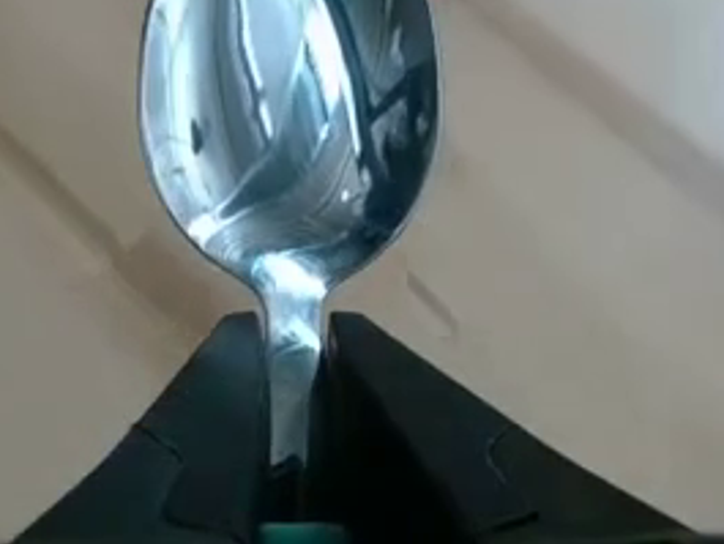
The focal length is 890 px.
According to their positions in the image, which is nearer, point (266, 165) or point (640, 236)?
point (266, 165)

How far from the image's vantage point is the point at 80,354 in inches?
6.99

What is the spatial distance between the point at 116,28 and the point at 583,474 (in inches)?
6.75

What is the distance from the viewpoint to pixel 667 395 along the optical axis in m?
0.194

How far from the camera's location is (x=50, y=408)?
0.173 meters

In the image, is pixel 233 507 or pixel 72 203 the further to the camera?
pixel 72 203

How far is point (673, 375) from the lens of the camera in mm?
196

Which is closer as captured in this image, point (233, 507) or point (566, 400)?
point (233, 507)

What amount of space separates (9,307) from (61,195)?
0.091 ft

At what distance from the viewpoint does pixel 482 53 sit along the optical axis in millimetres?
220

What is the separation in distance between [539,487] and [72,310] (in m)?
0.133

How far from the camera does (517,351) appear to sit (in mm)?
193

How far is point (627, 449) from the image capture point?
0.620 feet

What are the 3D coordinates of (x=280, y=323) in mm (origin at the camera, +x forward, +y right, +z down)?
(103, -10, 6)

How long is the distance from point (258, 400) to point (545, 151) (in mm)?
146

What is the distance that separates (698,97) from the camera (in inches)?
8.82

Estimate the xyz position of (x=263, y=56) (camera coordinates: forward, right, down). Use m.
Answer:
(0.108, -0.012, -0.027)
